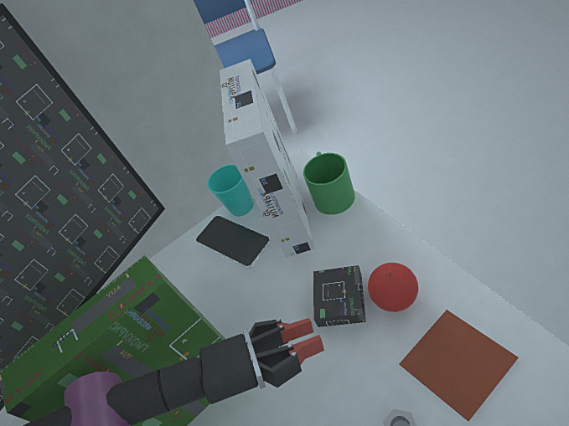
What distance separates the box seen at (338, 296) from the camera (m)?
about 0.681 m
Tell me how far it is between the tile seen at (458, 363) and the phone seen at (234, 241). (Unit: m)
about 0.448 m
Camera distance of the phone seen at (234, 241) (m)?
about 0.849 m
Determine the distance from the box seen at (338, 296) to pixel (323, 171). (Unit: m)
about 0.268 m
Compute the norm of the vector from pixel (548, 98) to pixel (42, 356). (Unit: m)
about 2.296 m
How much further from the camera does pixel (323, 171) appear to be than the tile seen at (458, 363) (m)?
about 0.253 m
